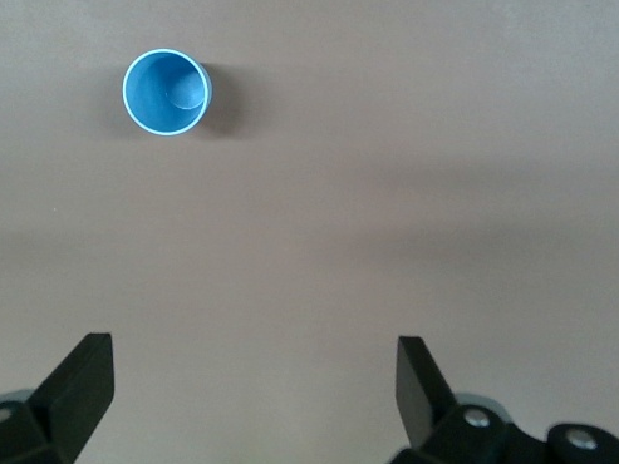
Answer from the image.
**Question:** wrist cam says up or down from the tool axis for the light-blue cup? Tell me briefly.
**Answer:** Should be up.

**Question:** Along the tool's pointing axis, how far past the tip is the light-blue cup? Tell me briefly.
**Answer:** Looks like 40.1 cm.

**Question:** To get my fingers lined up with the light-blue cup, which way and how far do I move sideways? Tell me briefly.
**Answer:** Roughly 12.6 cm to the left for the light-blue cup.

